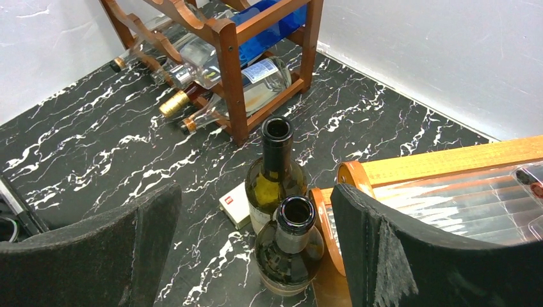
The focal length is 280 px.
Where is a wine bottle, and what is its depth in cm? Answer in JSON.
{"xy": [289, 244], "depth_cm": 22.9}
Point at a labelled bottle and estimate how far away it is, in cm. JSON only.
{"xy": [276, 179], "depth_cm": 29.1}
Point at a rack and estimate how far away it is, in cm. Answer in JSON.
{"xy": [218, 31], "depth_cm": 35.2}
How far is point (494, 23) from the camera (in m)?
0.481
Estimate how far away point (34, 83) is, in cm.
65.4
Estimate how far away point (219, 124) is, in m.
0.599
